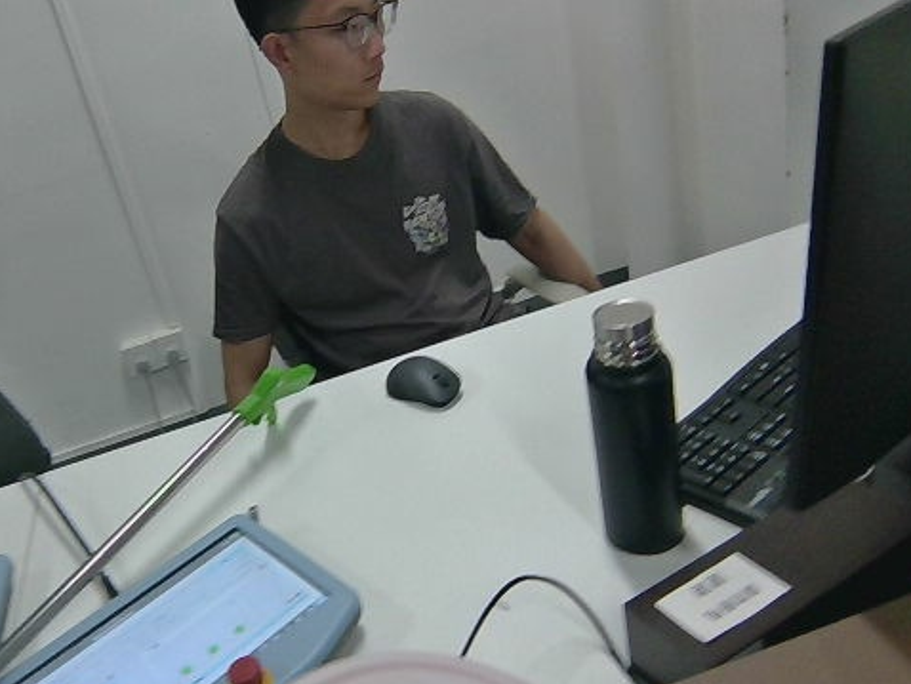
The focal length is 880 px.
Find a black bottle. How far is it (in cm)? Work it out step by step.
Position in the image: (629, 385)
Edge pixels: (620, 302), (651, 553)
Apparent span = √((651 − 620)² + (553 − 302)²) = 253 px
Physical span ≈ 23.4 cm
Depth = focal length × physical span ÷ apparent span = 880 × 23.4 ÷ 253 = 81.4 cm
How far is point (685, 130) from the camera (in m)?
2.01
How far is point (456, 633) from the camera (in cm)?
76.8
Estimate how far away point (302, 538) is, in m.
0.92
